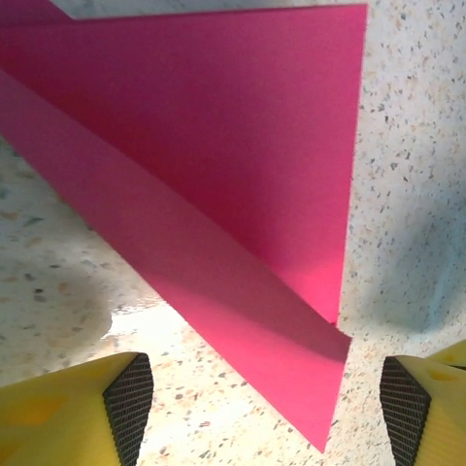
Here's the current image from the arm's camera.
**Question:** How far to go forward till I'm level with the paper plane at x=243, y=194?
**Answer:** Approximately 4 cm

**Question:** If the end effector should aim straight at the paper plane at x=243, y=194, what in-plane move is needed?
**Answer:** 1 cm to the left, then 3 cm up

